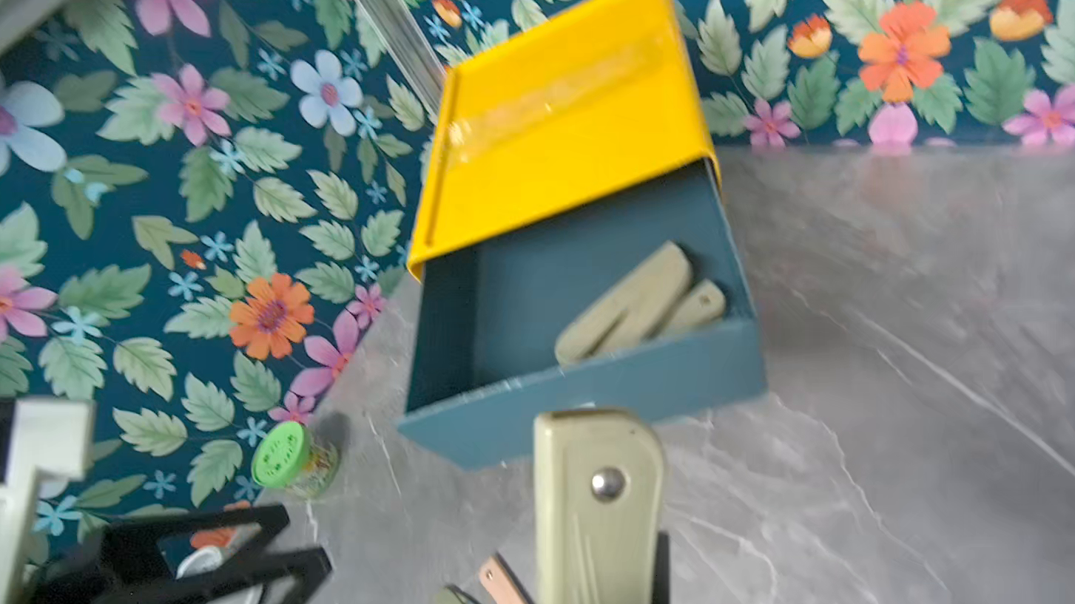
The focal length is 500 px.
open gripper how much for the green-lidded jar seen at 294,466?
8.6 centimeters.
